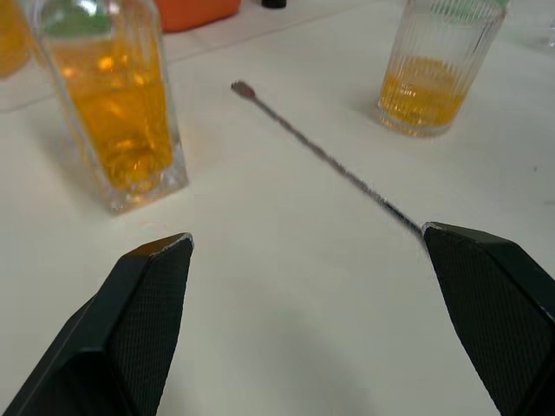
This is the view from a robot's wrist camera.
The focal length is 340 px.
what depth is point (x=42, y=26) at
14.7 centimeters
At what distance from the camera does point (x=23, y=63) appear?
34.1 centimeters
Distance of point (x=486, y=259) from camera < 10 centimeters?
yes
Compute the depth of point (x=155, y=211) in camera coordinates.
21.7 centimeters
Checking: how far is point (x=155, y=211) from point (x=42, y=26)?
11.1 centimeters
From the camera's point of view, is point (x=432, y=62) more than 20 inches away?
no
